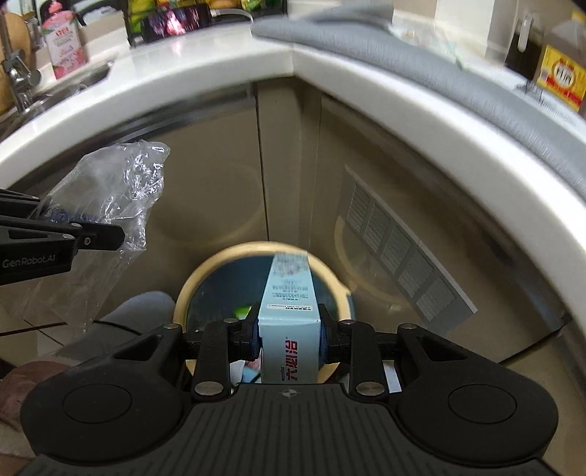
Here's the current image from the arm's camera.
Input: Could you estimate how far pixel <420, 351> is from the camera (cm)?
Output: Approx. 7.1 cm
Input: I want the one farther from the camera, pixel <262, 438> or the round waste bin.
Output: The round waste bin
